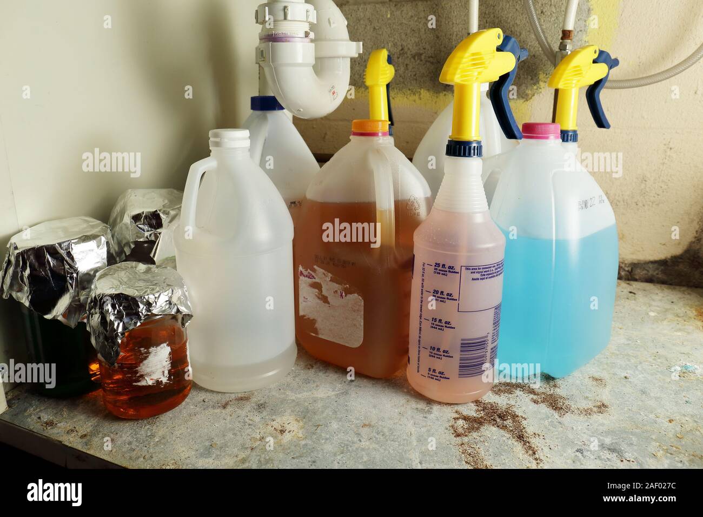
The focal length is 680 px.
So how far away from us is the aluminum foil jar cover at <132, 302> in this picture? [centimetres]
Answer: Estimated at 57.2 cm.
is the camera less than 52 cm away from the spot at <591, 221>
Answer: no
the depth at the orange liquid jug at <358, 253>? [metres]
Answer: The orange liquid jug at <358, 253> sits about 0.660 m away.
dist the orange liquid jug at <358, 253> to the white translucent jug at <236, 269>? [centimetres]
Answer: About 11.9 cm.
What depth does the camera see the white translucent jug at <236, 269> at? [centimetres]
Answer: Roughly 64.1 cm from the viewpoint.
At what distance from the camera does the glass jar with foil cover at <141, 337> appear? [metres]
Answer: Looks like 0.604 m.
